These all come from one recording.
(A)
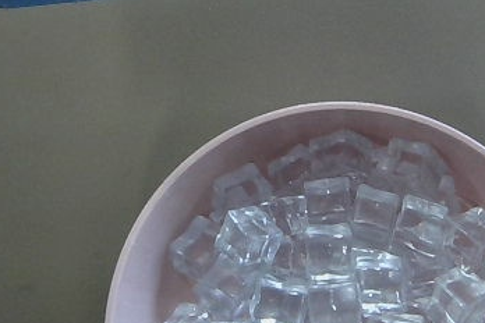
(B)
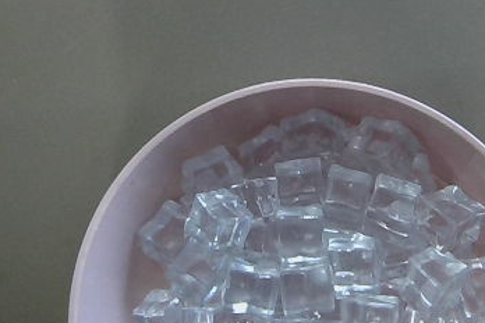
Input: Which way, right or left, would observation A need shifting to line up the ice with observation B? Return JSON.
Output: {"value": "left"}
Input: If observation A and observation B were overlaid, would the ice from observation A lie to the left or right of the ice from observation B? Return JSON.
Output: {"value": "right"}
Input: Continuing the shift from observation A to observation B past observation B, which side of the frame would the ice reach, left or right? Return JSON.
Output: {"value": "left"}
